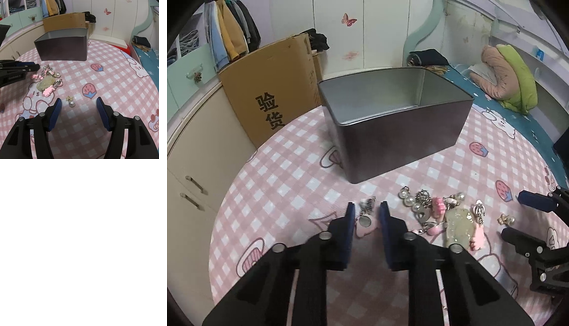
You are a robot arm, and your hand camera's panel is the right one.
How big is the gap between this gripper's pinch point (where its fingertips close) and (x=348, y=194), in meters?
0.02

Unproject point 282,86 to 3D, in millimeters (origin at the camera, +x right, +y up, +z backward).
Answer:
(-401, 376, -564)

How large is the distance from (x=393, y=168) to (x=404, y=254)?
9.6 cm

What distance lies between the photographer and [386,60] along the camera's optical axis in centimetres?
119.5

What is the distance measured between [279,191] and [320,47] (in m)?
1.15

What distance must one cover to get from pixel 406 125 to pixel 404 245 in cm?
8.4

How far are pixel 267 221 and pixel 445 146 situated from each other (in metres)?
0.21

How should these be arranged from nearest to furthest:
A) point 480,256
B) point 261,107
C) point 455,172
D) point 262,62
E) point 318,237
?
point 318,237 → point 480,256 → point 455,172 → point 262,62 → point 261,107

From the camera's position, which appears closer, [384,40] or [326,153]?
[326,153]

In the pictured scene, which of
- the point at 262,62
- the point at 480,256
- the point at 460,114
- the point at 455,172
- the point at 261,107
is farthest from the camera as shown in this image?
the point at 261,107

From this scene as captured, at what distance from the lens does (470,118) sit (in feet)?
0.70

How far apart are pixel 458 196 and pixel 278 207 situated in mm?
175

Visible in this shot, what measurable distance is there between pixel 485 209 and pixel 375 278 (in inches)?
4.96

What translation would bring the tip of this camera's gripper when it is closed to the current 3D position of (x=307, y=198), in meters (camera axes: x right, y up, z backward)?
(-0.058, 0.006, -0.007)

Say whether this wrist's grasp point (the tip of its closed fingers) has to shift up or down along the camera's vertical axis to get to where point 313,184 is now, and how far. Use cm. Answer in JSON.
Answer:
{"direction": "up", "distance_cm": 1.8}

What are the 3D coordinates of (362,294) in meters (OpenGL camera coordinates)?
(-0.004, -0.094, -0.088)

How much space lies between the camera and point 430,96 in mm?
188

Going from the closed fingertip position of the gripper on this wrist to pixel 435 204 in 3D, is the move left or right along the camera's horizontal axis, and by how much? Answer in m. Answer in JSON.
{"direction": "right", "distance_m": 0.056}

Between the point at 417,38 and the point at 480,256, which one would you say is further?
the point at 417,38

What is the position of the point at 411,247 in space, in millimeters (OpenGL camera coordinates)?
(22, -41, -70)

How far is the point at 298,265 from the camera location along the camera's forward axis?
0.209ft

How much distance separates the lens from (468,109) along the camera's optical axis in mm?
129

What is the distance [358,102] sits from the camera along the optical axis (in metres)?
0.18

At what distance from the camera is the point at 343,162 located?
0.13 metres

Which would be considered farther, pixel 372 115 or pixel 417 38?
pixel 417 38

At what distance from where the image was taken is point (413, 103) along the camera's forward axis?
0.22 m

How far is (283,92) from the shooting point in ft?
1.93
